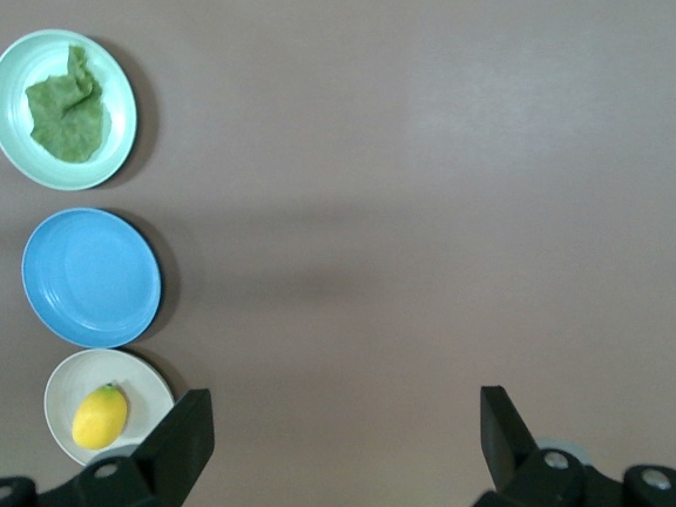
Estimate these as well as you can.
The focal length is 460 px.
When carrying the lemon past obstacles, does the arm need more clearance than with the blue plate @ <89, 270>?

no

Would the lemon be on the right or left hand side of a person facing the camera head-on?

right

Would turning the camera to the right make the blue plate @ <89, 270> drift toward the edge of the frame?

yes

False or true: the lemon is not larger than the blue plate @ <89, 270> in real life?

true

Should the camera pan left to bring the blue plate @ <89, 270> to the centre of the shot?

yes

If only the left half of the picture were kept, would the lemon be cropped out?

no

